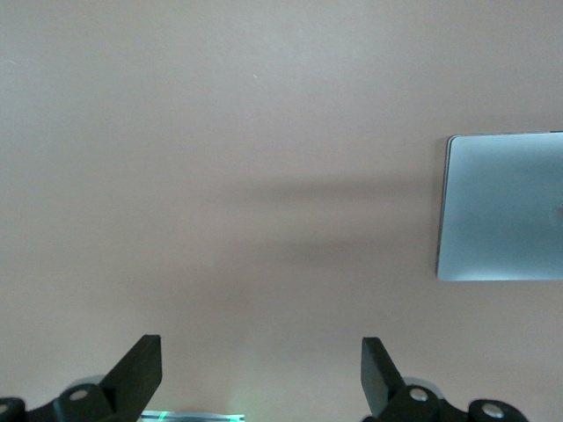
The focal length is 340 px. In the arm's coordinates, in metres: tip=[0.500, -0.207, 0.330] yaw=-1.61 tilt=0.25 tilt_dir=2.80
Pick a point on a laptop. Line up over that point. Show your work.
Laptop: at (501, 226)
Going straight down, the gripper lands at: (294, 182)
Gap right in the image ≈ 0.288 m
Gap up in the image ≈ -0.061 m
Image right, in the arm's axes = (cos(yaw), sin(yaw)) = (cos(-1.61), sin(-1.61)) = (-0.039, -0.999)
Image up, in the arm's axes = (-sin(yaw), cos(yaw)) = (0.999, -0.039)
Move = gap right · image right + gap up · image up = 0.288 · (-0.039, -0.999) + (-0.061) · (0.999, -0.039) = (-0.072, -0.285) m
New position = tip + move = (0.500, -0.207) + (-0.072, -0.285) = (0.428, -0.492) m
Distance to move = √((-0.072)² + (-0.285)²) = 0.294 m
Lined up already (within 0.02 m)? 0.294 ≥ 0.02, so no
